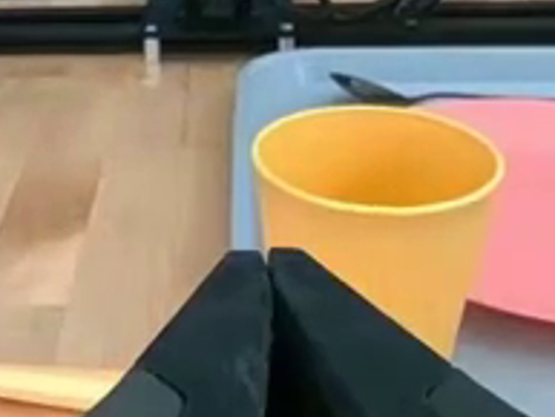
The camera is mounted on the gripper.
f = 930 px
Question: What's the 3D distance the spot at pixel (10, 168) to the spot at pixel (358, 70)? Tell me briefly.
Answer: Close to 25.9 centimetres.

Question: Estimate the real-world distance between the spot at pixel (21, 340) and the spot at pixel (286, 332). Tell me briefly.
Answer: 31.9 centimetres or so.

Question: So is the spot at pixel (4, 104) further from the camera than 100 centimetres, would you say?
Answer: no

